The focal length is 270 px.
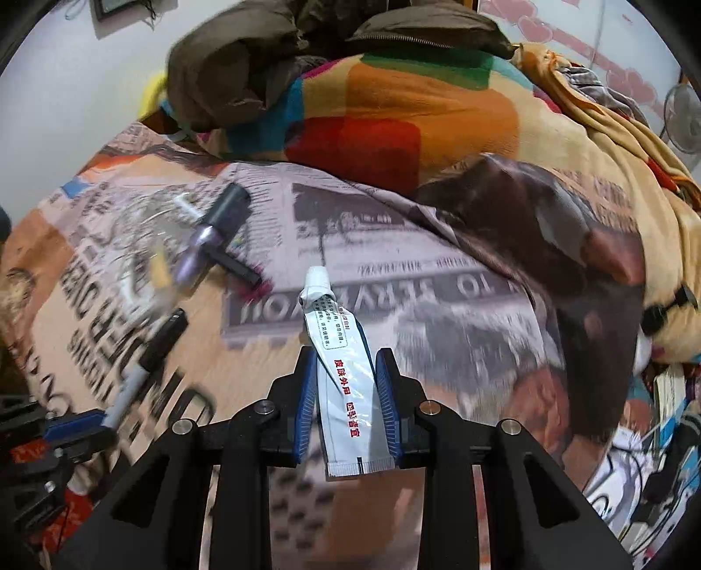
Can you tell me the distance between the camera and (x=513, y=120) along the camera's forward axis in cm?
18.6

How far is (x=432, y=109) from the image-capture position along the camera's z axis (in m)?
0.22

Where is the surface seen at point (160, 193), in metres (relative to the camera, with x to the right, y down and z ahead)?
(-0.208, -0.111, 0.244)

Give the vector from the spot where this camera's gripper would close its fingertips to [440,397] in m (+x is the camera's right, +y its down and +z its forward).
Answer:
(0.053, 0.022, 0.004)

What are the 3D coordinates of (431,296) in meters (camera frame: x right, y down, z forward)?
(0.056, 0.004, 0.164)

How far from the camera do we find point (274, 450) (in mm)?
63

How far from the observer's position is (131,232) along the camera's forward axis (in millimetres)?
216

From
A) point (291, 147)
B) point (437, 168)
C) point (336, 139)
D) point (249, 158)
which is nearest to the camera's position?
point (437, 168)

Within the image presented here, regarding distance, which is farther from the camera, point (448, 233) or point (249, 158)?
point (249, 158)

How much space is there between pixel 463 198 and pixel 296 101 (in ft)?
0.72

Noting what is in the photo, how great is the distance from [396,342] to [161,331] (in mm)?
150

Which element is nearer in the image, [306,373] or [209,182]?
[306,373]

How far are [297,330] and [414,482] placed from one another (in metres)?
0.11

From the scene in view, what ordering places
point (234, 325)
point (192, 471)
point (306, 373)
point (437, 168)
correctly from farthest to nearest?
1. point (437, 168)
2. point (234, 325)
3. point (306, 373)
4. point (192, 471)

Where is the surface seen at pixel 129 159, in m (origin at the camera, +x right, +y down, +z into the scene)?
(-0.379, -0.232, 0.328)

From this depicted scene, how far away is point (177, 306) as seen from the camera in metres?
0.17

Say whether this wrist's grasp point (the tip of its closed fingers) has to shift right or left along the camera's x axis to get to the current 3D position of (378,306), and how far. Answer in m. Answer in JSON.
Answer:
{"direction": "right", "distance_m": 0.021}

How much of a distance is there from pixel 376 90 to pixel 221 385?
301 mm

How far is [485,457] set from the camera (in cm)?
6.3

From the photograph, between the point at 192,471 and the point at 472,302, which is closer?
the point at 192,471

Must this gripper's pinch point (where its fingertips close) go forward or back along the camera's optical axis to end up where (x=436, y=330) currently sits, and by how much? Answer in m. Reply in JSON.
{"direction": "forward", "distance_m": 0.023}

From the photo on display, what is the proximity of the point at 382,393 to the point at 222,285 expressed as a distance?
132mm

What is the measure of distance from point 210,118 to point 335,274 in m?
0.25

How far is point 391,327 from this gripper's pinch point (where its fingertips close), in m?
0.04

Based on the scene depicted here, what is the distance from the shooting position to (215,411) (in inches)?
5.23

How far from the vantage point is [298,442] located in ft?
0.22

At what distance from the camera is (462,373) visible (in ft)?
0.45
